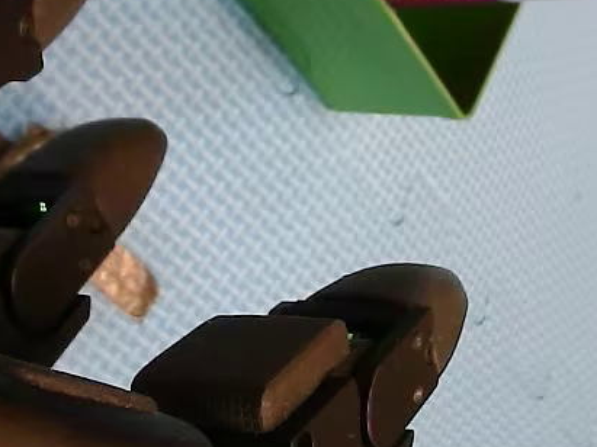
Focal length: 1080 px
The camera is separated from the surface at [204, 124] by 23.9 centimetres.
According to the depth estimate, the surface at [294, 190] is 25.9 centimetres from the camera.
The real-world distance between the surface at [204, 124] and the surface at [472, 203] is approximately 10.4 centimetres.
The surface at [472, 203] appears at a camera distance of 31.0 centimetres.
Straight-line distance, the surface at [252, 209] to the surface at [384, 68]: 4.6 centimetres.
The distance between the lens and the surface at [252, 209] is 25.1 centimetres.
